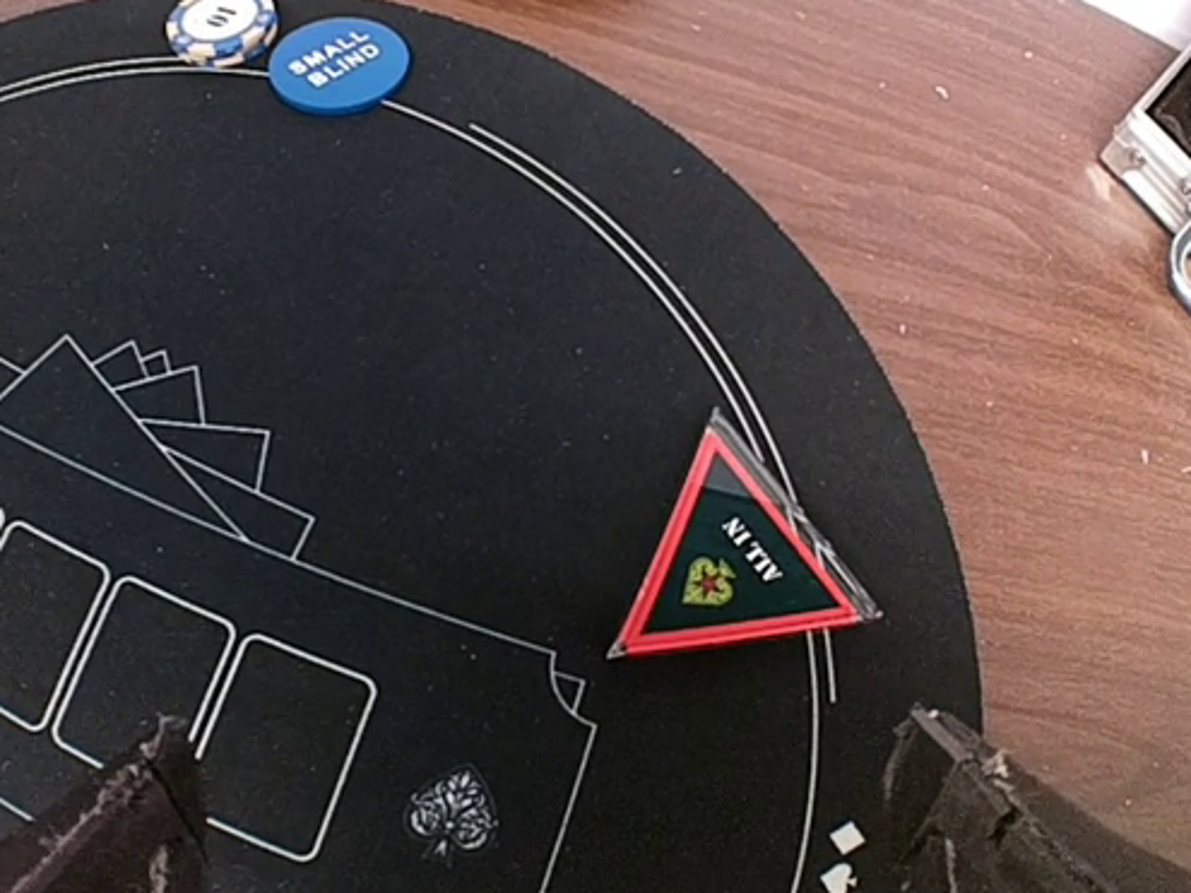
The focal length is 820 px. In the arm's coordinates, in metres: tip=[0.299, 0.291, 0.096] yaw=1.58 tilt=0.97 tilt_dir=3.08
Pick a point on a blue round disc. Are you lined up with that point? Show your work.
Blue round disc: at (333, 63)
Where the gripper would land if lowered straight down: (517, 788)
Gap right in the picture ≈ -0.065 m
Gap up in the picture ≈ 0.219 m
Picture right, in the arm's axes = (cos(yaw), sin(yaw)) = (cos(1.58), sin(1.58)) = (-0.009, 1.000)
Picture up, in the arm's axes = (-sin(yaw), cos(yaw)) = (-1.000, -0.009)
Move = gap right × picture right + gap up × picture up = -0.065 × (-0.009, 1.000) + 0.219 × (-1.000, -0.009) = (-0.218, -0.067) m
Goal = tip + move = (0.299, 0.291) + (-0.218, -0.067) = (0.081, 0.224) m
Length of the move = √((-0.218)² + (-0.067)²) = 0.228 m
Lined up (within 0.02 m)? 0.228 ≥ 0.02, so no
